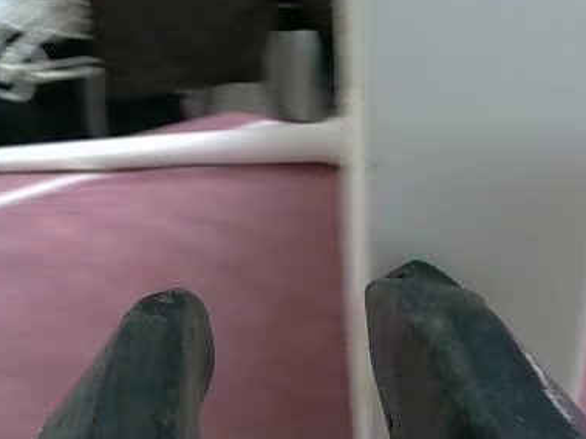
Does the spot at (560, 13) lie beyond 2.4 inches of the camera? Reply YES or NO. YES
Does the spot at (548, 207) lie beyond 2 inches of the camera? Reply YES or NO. YES
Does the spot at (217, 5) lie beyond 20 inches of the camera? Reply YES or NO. YES
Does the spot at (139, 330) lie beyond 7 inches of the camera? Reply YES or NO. NO
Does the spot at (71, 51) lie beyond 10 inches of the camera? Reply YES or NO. YES
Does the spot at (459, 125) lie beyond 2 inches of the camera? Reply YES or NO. YES
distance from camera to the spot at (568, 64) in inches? 3.7 inches
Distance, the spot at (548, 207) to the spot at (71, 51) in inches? 33.8 inches
